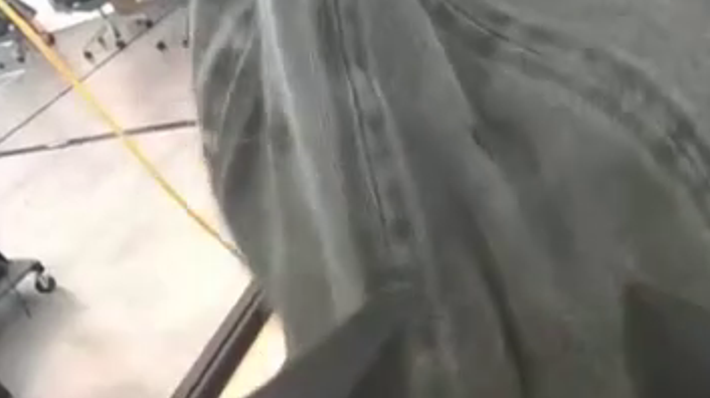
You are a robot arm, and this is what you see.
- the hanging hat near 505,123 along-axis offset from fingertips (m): 0.014
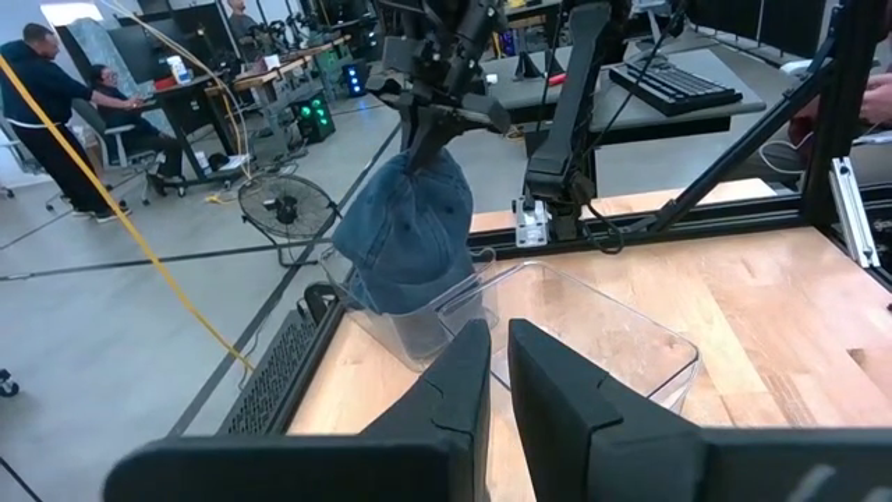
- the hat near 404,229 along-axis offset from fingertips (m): 0.404
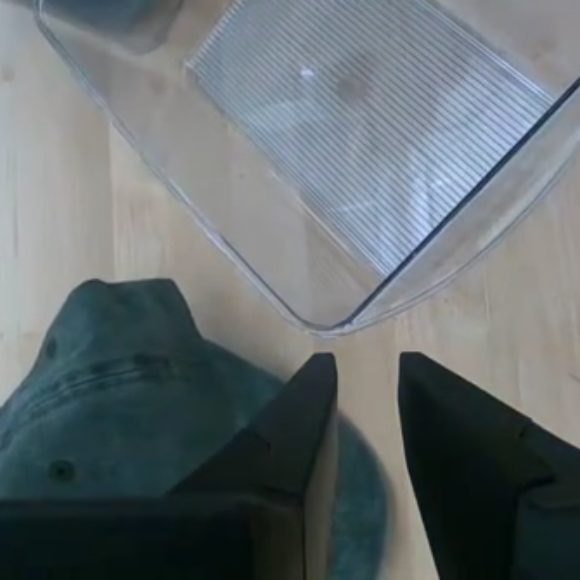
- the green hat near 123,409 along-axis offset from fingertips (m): 0.105
